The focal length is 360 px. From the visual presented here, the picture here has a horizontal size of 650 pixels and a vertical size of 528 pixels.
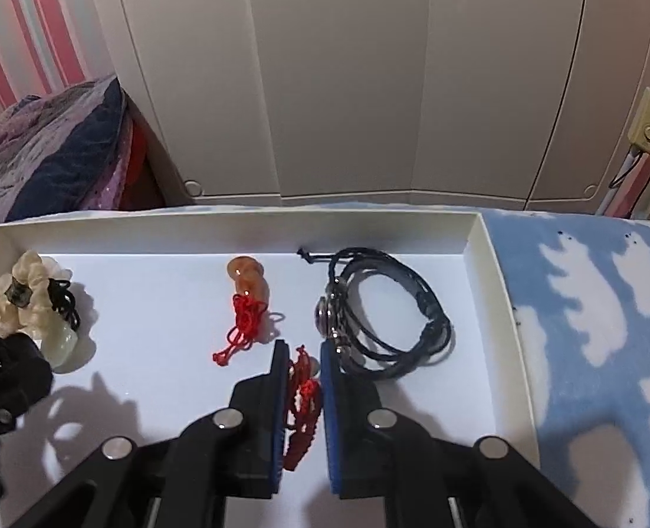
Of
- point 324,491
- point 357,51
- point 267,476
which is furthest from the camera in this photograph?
point 357,51

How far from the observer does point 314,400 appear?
11.0 centimetres

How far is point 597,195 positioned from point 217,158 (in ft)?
4.27

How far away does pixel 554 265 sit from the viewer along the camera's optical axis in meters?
0.20

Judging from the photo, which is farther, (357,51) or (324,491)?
(357,51)

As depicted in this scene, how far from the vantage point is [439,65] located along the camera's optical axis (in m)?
0.76

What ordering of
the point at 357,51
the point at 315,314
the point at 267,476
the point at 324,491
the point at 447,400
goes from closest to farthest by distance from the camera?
the point at 267,476 → the point at 324,491 → the point at 447,400 → the point at 315,314 → the point at 357,51

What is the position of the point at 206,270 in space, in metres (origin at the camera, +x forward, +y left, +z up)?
(0.202, 0.068, -0.004)

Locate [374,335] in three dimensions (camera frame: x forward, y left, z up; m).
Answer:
(0.175, -0.025, -0.035)

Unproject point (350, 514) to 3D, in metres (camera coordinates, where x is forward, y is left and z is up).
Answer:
(0.126, -0.012, -0.105)

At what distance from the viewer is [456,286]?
0.19 metres

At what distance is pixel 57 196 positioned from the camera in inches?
23.84

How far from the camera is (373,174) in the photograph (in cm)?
103.5

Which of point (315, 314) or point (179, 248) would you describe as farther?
point (179, 248)

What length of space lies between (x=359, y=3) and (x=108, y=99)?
693 millimetres

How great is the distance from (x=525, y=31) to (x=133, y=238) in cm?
92.8

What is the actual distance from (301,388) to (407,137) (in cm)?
93.3

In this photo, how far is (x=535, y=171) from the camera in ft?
3.16

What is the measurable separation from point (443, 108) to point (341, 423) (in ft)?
3.09

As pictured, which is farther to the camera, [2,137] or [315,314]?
[2,137]

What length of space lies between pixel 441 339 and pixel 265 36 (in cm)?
80.0

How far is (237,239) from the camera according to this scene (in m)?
0.20

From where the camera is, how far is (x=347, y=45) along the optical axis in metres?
0.73
